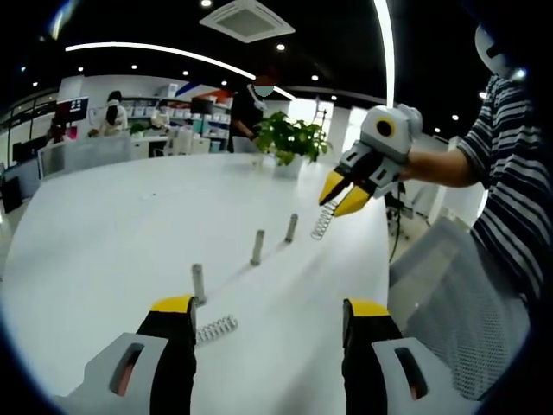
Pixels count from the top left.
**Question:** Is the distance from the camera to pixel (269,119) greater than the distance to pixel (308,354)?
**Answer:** Yes

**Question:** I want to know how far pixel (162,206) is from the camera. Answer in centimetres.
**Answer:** 38.8

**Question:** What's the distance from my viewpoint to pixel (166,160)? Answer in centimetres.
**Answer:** 86.9

